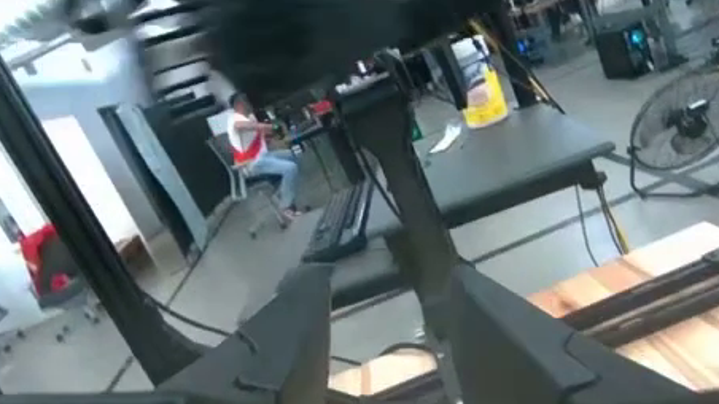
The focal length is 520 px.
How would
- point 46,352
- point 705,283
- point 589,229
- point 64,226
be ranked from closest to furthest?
point 64,226
point 705,283
point 589,229
point 46,352

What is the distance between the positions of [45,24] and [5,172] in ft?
5.138

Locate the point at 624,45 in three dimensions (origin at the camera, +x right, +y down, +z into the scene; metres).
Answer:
(2.566, -1.520, 5.024)

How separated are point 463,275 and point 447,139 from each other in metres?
1.269

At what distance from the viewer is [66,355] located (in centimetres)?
436.9

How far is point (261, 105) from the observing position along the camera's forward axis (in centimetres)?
21.5

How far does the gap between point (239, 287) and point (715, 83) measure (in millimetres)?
3390

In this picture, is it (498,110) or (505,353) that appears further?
(498,110)

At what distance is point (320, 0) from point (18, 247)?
593.1cm

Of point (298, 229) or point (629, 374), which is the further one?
point (298, 229)

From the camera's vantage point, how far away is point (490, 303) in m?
0.086

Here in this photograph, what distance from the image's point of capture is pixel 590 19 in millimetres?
5479

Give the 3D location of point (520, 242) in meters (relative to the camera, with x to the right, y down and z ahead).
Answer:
(0.881, 0.222, 2.838)

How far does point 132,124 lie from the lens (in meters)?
5.489

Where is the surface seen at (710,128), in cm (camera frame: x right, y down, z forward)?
(175.4, -37.0, 260.1)

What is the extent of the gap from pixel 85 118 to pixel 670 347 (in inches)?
235.56

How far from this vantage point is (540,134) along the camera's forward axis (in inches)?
42.74

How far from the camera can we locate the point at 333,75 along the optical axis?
0.202 metres

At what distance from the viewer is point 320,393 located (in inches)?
3.39

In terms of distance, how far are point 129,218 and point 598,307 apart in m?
5.708

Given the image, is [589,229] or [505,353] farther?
[589,229]

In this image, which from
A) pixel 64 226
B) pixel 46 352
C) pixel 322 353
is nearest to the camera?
pixel 322 353

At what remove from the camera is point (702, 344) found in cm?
59.6
